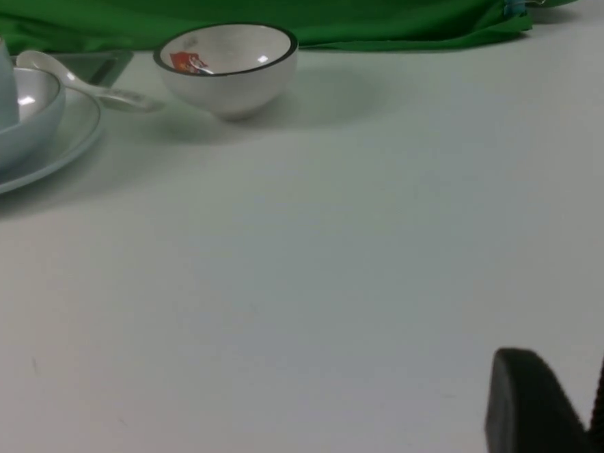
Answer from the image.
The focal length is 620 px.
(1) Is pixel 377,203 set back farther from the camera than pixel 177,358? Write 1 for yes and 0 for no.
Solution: 1
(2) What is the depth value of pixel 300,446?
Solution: 26.2 centimeters
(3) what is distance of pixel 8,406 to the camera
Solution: 29.3 centimeters
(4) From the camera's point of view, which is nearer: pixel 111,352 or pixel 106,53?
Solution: pixel 111,352
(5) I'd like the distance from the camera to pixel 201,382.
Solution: 29.5 centimeters
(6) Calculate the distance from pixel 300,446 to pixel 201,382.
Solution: 6.0 centimeters
